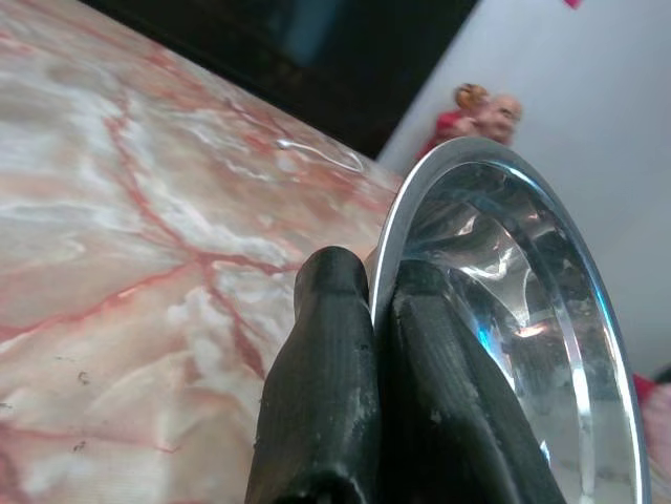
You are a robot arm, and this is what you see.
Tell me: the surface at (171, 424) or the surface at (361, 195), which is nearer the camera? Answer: The surface at (171, 424).
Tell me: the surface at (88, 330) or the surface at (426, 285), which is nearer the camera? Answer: The surface at (426, 285).
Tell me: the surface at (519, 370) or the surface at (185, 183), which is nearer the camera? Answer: The surface at (519, 370).
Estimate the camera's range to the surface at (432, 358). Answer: 6.4 cm.
